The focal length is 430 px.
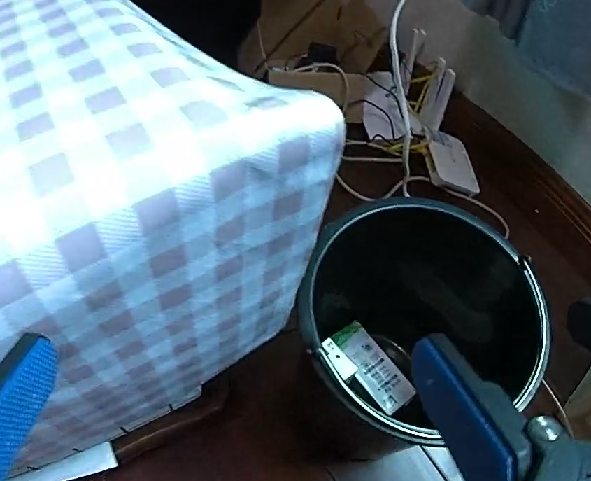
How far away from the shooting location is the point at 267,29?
90.5 centimetres

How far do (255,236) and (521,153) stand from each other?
807mm

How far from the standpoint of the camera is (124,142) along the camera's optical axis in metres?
0.137

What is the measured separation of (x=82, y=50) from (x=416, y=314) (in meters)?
0.468

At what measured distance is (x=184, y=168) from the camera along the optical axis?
0.465 feet

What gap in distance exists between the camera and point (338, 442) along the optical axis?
0.447 metres

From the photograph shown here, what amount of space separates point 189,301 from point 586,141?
2.665 ft

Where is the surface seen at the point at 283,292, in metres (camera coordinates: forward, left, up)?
(0.265, 0.007, -0.032)

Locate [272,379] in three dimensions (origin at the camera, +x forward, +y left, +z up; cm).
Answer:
(53.5, 2.6, -17.9)

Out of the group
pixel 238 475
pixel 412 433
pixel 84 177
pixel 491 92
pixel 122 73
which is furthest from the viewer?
pixel 491 92

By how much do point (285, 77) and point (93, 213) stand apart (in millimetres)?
704

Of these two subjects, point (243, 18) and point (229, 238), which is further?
point (243, 18)

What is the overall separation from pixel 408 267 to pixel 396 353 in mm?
139

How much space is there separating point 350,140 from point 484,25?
38.5 cm

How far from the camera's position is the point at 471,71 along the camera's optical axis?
83.2 cm

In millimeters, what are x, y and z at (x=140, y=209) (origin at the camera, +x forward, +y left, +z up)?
(136, 52, 10)

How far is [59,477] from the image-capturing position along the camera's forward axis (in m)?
0.332

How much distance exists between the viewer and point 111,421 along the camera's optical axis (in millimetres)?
272

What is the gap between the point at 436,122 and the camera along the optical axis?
82.1 cm

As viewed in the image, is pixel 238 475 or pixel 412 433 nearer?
pixel 412 433

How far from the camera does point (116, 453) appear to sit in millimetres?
368

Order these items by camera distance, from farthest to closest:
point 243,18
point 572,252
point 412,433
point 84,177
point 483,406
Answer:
point 243,18 > point 572,252 > point 412,433 > point 84,177 > point 483,406

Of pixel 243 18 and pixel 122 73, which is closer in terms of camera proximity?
pixel 122 73
